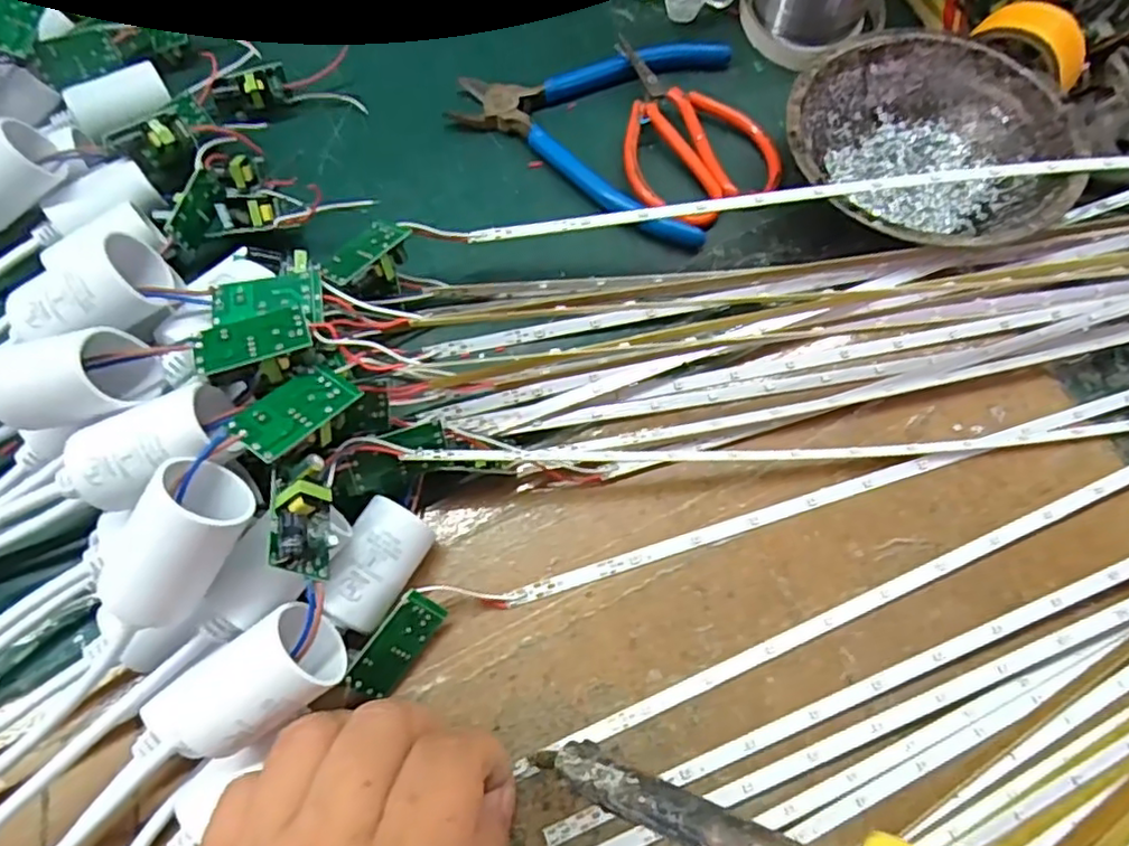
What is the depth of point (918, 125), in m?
0.31
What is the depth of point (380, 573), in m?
0.24
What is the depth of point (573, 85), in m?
0.35
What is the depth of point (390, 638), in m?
0.24
